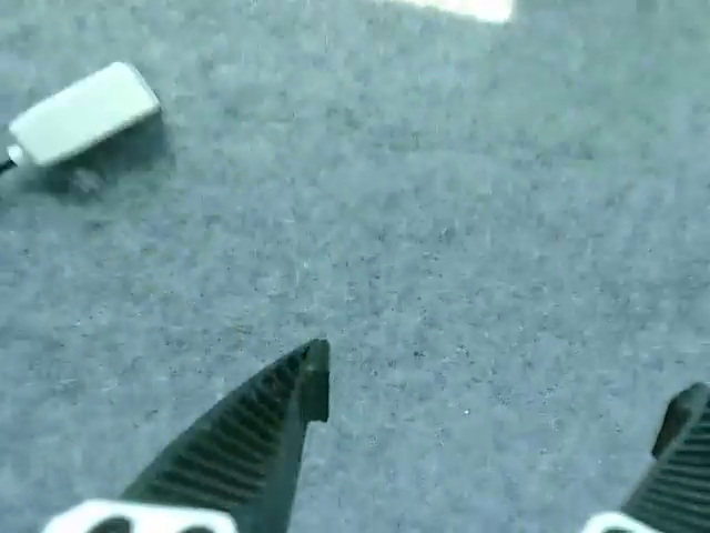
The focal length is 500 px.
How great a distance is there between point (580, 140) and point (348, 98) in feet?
0.358

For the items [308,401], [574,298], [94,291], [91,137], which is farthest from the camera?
[574,298]

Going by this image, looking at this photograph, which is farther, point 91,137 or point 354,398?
point 354,398

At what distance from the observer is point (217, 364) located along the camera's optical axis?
0.206 m

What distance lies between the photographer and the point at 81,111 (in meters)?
0.180

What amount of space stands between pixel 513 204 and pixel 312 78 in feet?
0.346

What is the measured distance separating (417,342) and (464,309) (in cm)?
2.6

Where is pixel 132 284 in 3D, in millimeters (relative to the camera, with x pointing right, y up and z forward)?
(-96, -7, 204)

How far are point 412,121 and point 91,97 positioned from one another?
0.127 metres

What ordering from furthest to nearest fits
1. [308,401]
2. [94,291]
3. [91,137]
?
[94,291] > [91,137] > [308,401]

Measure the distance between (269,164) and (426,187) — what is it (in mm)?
70

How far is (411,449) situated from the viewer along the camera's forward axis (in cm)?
21.4

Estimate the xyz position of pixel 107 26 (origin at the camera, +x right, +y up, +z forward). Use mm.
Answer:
(-109, 100, 209)

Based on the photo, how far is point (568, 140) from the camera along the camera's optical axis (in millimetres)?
233

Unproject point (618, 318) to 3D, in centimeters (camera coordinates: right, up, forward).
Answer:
(11.5, -2.4, 23.0)

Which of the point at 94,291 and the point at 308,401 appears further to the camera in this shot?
the point at 94,291

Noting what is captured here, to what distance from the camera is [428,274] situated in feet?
0.723

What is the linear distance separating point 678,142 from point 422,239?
0.134m

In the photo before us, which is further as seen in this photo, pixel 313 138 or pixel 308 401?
pixel 313 138

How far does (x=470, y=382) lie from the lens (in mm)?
219

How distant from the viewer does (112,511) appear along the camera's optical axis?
0.073 metres

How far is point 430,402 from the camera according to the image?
8.51 inches

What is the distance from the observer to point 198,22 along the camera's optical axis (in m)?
0.214
